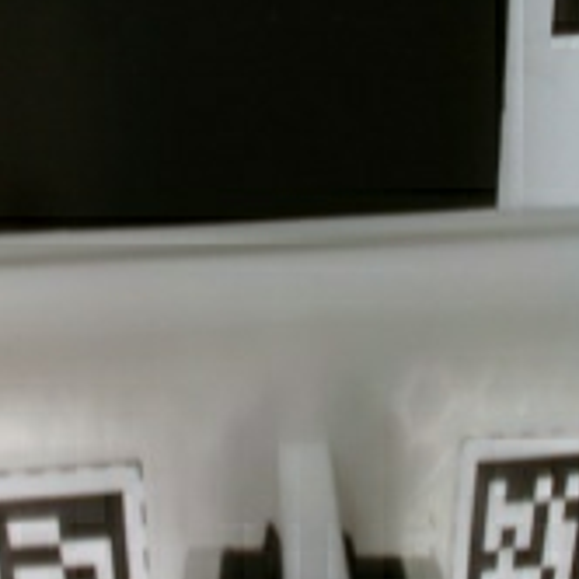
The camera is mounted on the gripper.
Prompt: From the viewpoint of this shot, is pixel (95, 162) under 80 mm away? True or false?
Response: false

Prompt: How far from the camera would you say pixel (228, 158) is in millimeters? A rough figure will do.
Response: 128 mm

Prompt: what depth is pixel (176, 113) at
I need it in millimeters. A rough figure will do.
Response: 125 mm

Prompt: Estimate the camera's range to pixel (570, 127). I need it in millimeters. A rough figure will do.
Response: 136 mm

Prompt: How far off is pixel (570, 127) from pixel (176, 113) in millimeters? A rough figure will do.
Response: 94 mm

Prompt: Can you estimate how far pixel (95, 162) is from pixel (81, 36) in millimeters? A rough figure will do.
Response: 16 mm

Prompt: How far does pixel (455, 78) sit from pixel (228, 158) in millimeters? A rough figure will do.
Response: 54 mm

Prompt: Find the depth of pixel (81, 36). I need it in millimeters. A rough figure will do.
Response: 119 mm

